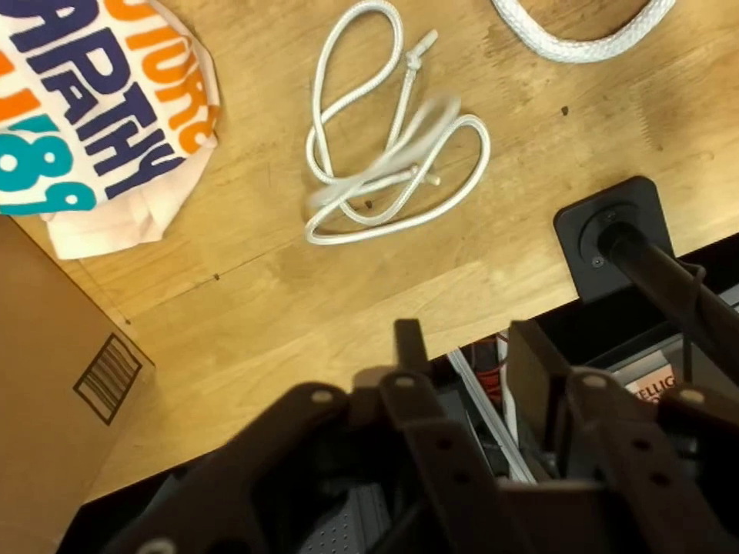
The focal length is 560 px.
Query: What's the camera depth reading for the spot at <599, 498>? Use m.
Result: 0.093 metres
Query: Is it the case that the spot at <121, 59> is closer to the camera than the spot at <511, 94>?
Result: Yes
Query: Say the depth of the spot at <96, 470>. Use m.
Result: 0.367 metres
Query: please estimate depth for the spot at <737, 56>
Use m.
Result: 0.389 metres
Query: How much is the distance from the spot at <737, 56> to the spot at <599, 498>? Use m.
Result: 0.410 metres
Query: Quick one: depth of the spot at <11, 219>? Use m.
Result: 0.411 metres
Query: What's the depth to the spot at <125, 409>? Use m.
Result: 0.419 metres
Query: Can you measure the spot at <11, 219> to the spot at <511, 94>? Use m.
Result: 0.371 metres
